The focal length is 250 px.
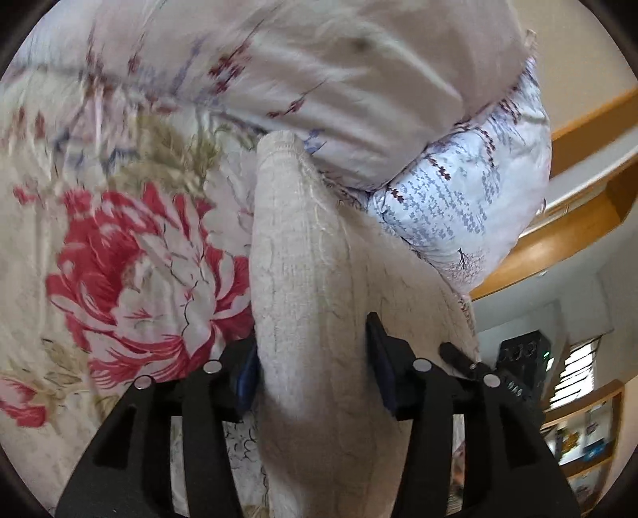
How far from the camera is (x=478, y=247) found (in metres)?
0.349

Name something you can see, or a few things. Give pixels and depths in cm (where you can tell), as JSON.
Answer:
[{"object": "wooden shelving", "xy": [577, 132]}, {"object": "ribbed garment", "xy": [314, 279], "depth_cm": 10.3}, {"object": "quilted bedspread", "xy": [119, 259], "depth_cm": 8.6}, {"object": "pale pillow", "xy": [319, 80], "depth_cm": 13.3}]

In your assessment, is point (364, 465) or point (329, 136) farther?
point (329, 136)

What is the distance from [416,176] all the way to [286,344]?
0.873 ft

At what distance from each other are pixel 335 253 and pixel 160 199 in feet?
0.326

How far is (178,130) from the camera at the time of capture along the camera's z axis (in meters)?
0.132

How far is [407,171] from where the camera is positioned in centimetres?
27.9

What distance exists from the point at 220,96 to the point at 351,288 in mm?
154

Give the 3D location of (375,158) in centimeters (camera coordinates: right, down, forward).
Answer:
(5.7, -9.9, 22.1)

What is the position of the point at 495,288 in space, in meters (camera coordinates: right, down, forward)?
(1.258, 0.201, 1.395)

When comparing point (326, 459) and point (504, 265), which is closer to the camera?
point (326, 459)

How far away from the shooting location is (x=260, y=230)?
4.68 inches

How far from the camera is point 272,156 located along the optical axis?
14.6 cm

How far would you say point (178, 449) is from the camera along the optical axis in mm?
69

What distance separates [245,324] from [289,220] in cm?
6.0

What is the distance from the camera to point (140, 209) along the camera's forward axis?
10.1 centimetres

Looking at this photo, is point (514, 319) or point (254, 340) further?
point (514, 319)

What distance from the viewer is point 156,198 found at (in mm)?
110
